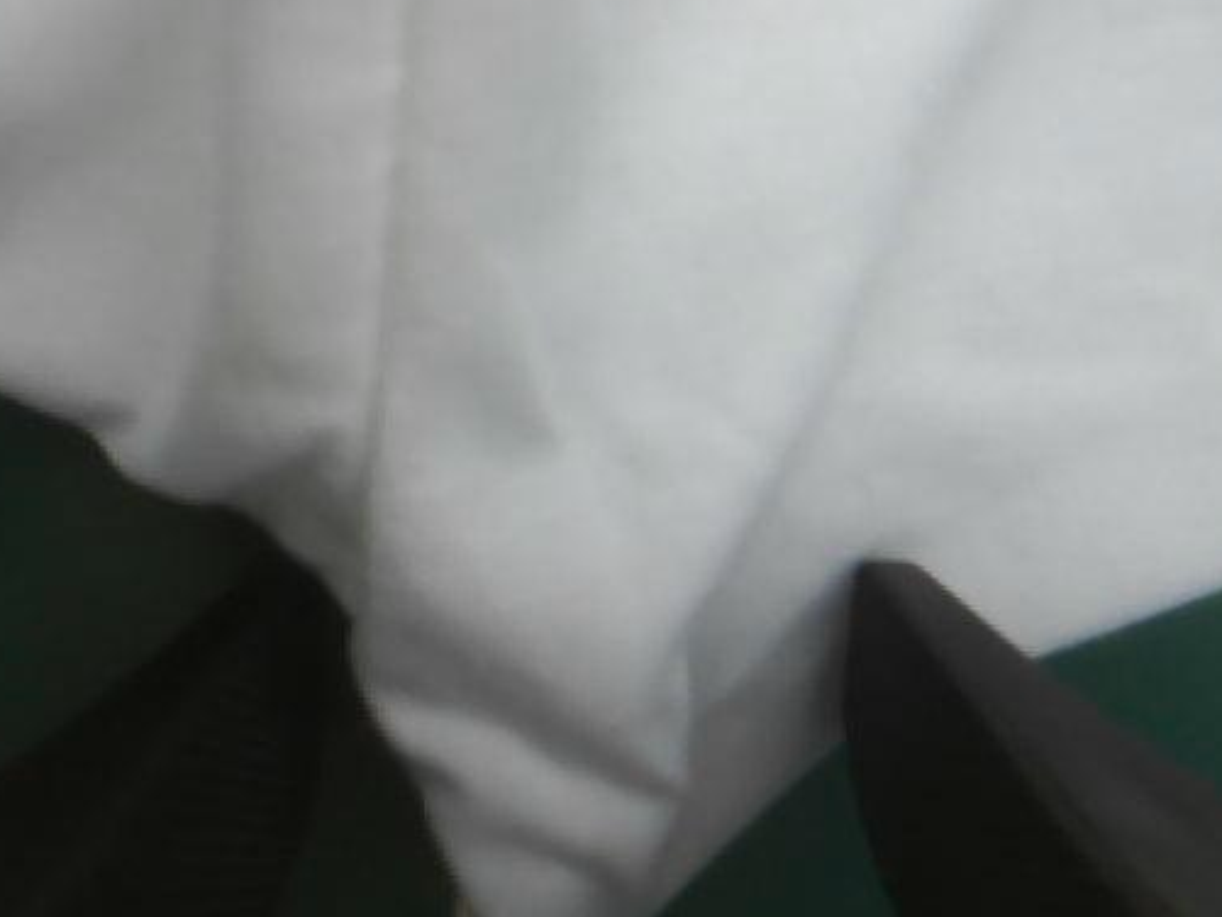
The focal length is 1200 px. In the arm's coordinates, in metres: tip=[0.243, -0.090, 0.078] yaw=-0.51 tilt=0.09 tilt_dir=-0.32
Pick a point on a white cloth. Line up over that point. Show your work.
White cloth: at (630, 218)
Going straight down, the gripper lands at: (596, 646)
Error right in the picture ≈ 0.002 m
Error up in the picture ≈ 0.048 m
Picture right, in the arm's axes = (cos(yaw), sin(yaw)) = (cos(-0.51), sin(-0.51)) = (0.873, -0.488)
Picture up, in the arm's axes = (-sin(yaw), cos(yaw)) = (0.488, 0.873)
Move = error right × picture right + error up × picture up = 0.002 × (0.873, -0.488) + 0.048 × (0.488, 0.873) = (0.025, 0.041) m
Goal = tip + move = (0.243, -0.090) + (0.025, 0.041) = (0.268, -0.049) m
Distance to move = √(0.025² + 0.041²) = 0.048 m
Lined up already (within 0.02 m)? 0.048 ≥ 0.02, so no
